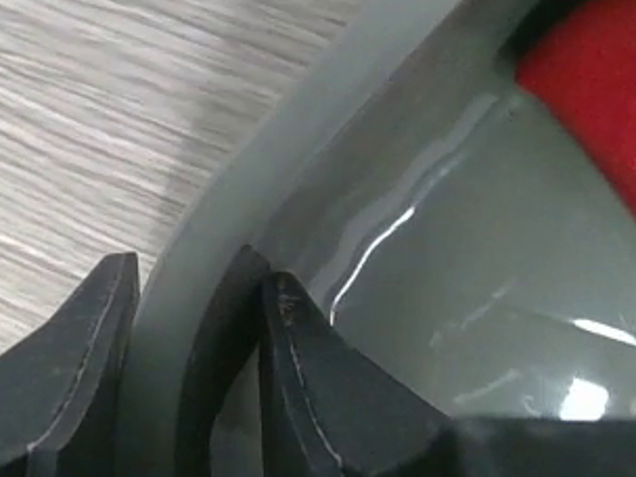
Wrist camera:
* **nearer of the spot at (289, 323) and the spot at (235, 95):** The spot at (289, 323).
* **sensor-to-spot at (116, 21) distance:** 163 mm.
* **camera range to the spot at (168, 109):** 165 mm.
